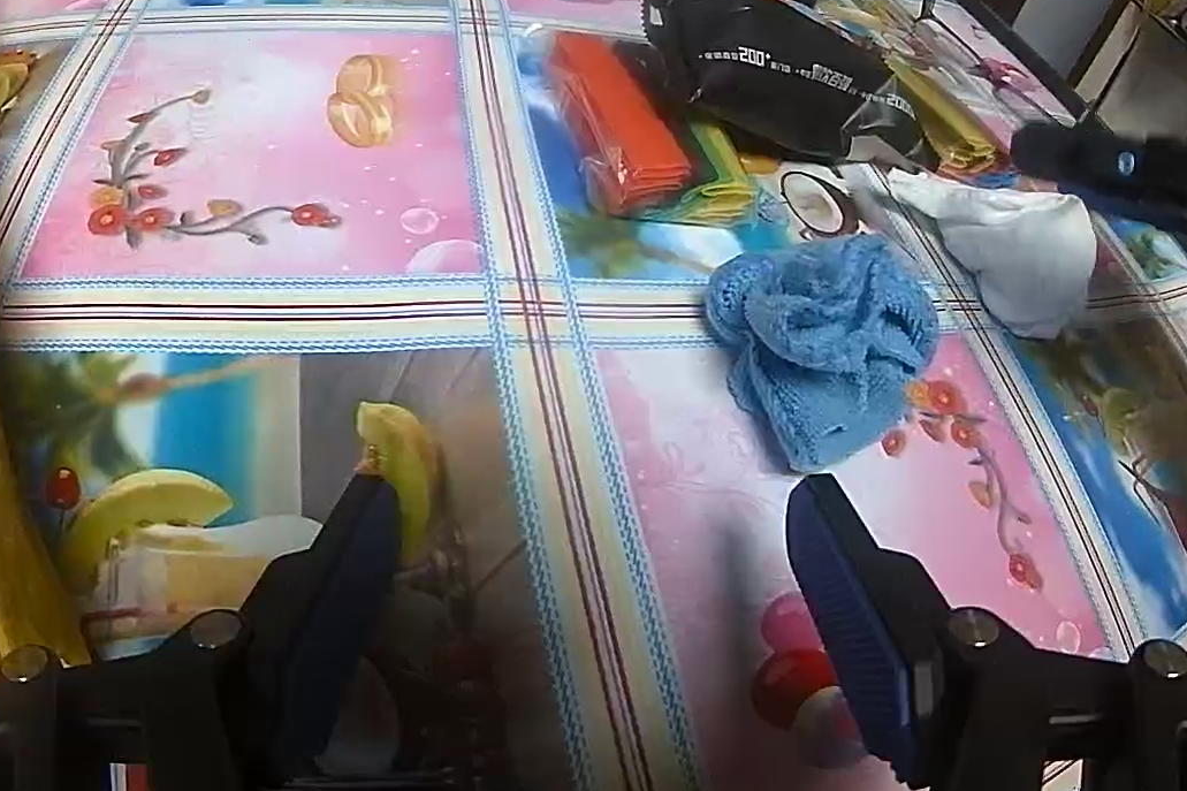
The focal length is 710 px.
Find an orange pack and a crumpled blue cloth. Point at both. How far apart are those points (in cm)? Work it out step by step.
Orange pack: at (616, 122), depth ≈ 20.9 cm
Crumpled blue cloth: at (821, 334), depth ≈ 16.0 cm
Gap in the image plane ≈ 7.7 cm
Depth gap = 20.9 − 16.0 = 4.9 cm
Straight-line distance = √(gap in the image plane² + depth gap²) = √(7.7² + 4.9²) = 9.1 cm
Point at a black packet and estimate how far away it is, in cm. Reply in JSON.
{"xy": [781, 62], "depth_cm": 21.8}
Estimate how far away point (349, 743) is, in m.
0.100
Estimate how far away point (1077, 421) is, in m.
0.202
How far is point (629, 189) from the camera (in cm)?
19.7
